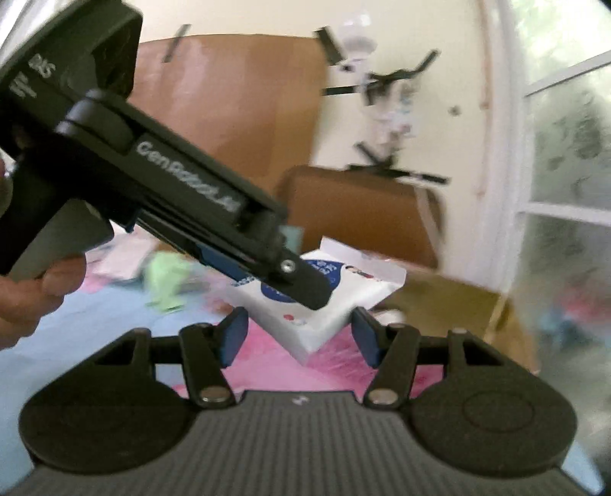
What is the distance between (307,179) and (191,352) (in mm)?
522

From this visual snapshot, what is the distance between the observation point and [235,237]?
8.6 cm

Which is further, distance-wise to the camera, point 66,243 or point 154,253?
point 154,253

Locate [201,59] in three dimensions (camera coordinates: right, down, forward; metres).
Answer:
(-0.234, -0.448, 0.543)

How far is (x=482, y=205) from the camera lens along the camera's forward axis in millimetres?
560

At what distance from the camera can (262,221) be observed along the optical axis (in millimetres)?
92

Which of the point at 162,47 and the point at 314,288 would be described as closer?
the point at 314,288

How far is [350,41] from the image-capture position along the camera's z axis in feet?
1.426

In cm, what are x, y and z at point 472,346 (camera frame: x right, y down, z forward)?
(5.6, 3.2, 7.5)

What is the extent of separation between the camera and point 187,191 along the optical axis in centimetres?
7.9

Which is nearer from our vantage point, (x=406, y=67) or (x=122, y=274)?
(x=122, y=274)

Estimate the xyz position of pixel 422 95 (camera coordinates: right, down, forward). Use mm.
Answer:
(280, -342, 537)

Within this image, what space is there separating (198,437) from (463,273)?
2.254ft

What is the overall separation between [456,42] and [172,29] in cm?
74.4

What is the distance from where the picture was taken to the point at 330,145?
1.876 ft

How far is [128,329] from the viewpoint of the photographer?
26.1 cm

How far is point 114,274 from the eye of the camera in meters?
0.345

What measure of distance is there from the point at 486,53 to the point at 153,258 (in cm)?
88.1

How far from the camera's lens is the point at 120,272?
35.1 centimetres

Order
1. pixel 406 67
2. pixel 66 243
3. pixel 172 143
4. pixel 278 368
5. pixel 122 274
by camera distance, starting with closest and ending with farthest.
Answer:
pixel 172 143, pixel 66 243, pixel 278 368, pixel 122 274, pixel 406 67

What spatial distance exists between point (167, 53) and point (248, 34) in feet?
0.713

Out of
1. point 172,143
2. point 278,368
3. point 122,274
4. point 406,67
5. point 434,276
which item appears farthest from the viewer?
point 406,67

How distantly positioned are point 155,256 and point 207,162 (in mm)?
352
